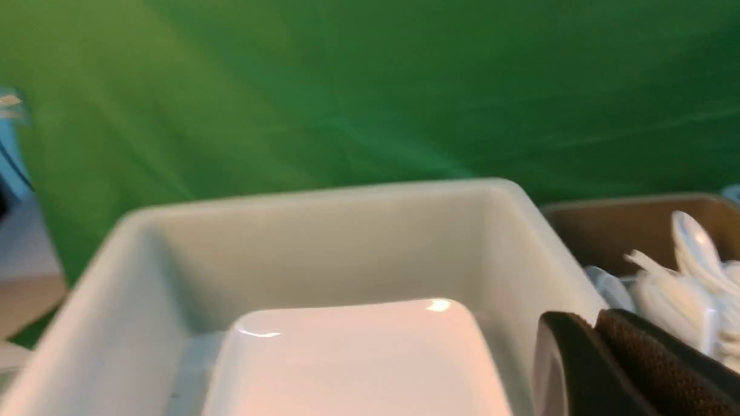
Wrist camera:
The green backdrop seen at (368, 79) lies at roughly 21.4 in from the camera.
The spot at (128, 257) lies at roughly 19.5 in from the camera.
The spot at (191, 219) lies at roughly 21.7 in from the camera.
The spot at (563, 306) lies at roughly 17.1 in from the camera.
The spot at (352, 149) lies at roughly 22.7 in from the camera.
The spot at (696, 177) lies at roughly 25.0 in from the camera.
